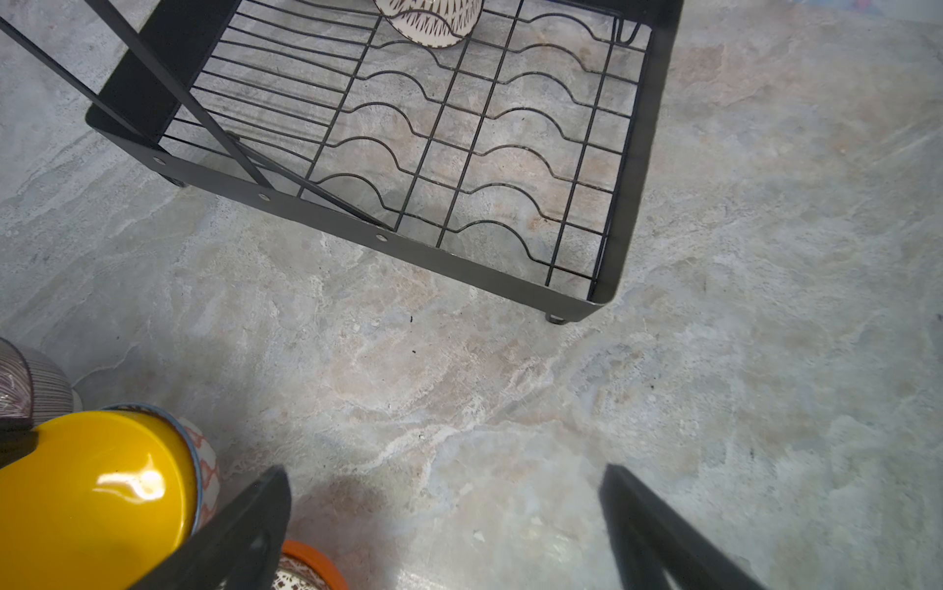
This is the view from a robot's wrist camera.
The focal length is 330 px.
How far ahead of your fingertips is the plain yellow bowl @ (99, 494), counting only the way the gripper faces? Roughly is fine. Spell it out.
seven centimetres
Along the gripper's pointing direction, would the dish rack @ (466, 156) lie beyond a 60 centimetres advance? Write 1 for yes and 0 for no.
0
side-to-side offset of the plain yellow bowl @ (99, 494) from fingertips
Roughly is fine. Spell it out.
twenty-one centimetres to the left
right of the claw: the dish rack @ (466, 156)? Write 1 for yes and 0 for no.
1
